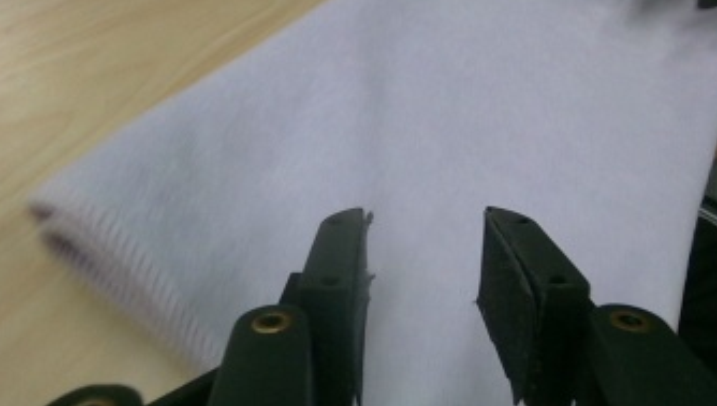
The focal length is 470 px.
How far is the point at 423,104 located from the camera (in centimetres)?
21.9

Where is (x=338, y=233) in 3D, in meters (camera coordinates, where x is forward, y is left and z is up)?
(0.092, 0.004, -0.006)

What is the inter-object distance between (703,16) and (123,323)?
366mm

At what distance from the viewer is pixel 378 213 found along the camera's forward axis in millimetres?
181

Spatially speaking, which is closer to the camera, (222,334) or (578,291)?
(578,291)

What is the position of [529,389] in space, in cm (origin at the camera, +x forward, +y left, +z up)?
(7.4, -2.8, -3.1)

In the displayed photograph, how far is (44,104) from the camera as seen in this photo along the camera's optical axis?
0.180 meters

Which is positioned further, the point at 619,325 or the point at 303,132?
the point at 303,132

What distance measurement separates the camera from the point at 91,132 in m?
0.177

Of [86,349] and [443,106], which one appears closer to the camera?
[86,349]

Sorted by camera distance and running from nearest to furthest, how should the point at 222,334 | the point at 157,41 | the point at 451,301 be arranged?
the point at 222,334
the point at 451,301
the point at 157,41

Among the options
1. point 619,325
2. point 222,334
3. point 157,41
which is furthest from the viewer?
point 157,41

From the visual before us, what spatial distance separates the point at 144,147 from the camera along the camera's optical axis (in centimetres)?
16.5

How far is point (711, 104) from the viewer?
0.253 m

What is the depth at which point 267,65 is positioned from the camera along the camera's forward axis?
0.209 metres

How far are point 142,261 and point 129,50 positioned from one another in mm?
107

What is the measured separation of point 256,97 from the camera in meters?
0.196

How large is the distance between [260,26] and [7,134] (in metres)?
0.115

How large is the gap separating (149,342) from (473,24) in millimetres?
227

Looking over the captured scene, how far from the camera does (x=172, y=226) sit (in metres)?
0.153

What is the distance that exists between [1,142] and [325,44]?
0.136m

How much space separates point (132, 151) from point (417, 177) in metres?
0.107

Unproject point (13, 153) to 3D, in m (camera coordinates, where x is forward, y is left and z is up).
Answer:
(0.166, 0.119, 0.017)
